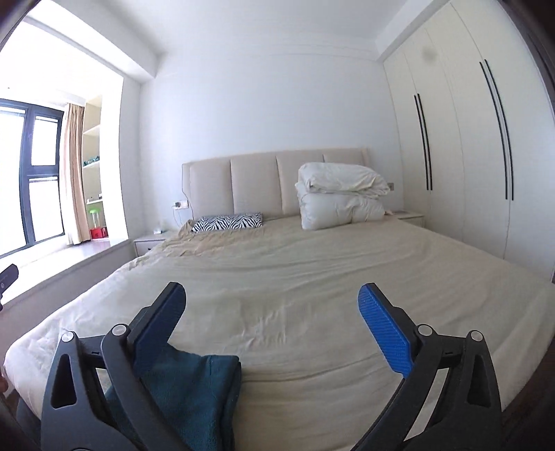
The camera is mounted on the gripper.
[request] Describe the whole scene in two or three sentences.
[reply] A bright bedroom with white walls has a wide bed with a pale cover and a padded headboard. Folded white bedding and a dark patterned item lie near the headboard, and a dark teal cloth lies in the foreground. There is a window with shelves beside it on the left and tall white cabinets with long black handles on the right.
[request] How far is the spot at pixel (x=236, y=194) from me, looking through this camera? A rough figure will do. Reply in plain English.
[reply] From where the picture was taken, the spot at pixel (x=236, y=194) is about 7 feet away.
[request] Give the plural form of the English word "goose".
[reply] Geese
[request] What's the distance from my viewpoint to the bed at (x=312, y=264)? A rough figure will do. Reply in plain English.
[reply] Seen from the camera, the bed at (x=312, y=264) lies at a depth of 3 feet.
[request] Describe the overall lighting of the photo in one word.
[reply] Bright
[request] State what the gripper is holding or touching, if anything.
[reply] The gripper doesn't appear to be holding anything, though its left finger overlaps the dark teal cloth in view.
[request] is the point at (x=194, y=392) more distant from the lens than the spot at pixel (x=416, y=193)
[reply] no
